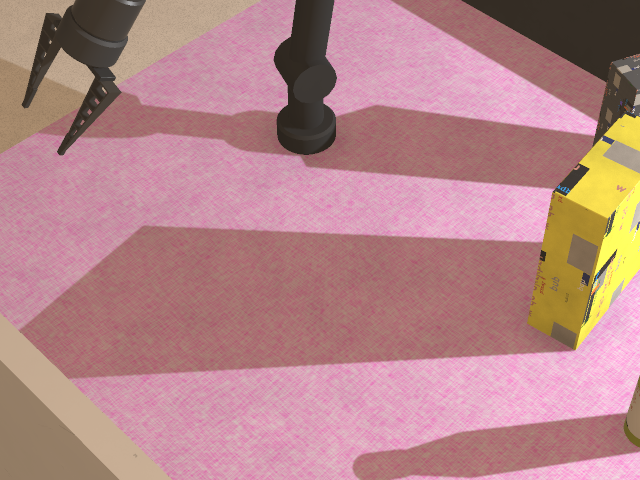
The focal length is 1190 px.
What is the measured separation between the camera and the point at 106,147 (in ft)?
5.408

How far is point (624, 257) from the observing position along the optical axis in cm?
138.7

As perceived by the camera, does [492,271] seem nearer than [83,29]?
No

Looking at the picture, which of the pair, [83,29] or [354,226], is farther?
[354,226]

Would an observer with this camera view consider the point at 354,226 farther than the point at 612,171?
Yes

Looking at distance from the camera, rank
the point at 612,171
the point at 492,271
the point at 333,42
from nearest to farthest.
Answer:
the point at 612,171, the point at 492,271, the point at 333,42

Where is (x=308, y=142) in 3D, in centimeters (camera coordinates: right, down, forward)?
(-1.6, -13.2, 161.2)

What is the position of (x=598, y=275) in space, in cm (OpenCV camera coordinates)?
(30.9, 3.9, 132.1)

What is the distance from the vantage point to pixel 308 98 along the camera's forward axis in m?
1.561

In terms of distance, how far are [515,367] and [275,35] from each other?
688 millimetres

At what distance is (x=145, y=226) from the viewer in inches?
60.96

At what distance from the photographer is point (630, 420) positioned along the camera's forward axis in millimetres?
1307

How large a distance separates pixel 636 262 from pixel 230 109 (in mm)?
608

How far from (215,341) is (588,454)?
450mm

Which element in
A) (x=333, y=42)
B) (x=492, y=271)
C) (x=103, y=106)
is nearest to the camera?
(x=103, y=106)

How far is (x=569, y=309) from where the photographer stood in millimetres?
1367

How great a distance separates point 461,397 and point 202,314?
1.081ft

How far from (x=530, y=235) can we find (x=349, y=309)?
263 mm

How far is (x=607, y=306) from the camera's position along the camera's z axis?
1.438 metres

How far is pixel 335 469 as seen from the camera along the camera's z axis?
1303mm

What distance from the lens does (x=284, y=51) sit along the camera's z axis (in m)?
1.558

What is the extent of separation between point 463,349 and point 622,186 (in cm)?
28.0

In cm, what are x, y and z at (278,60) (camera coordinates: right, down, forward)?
(-5.5, -23.6, 156.7)
